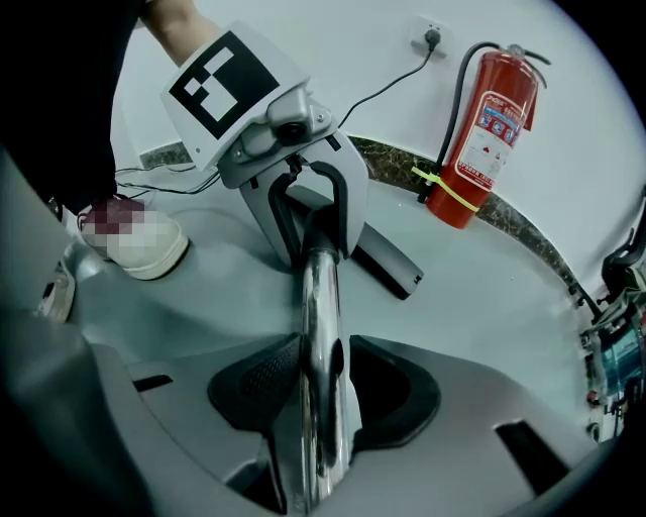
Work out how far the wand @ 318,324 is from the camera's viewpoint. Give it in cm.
10.6cm

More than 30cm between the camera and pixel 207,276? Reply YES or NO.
NO

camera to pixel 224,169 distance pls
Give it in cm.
10.9cm

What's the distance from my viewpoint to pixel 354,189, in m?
0.126m

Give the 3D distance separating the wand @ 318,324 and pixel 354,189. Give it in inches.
4.6in

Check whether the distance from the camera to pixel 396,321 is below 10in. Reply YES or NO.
YES

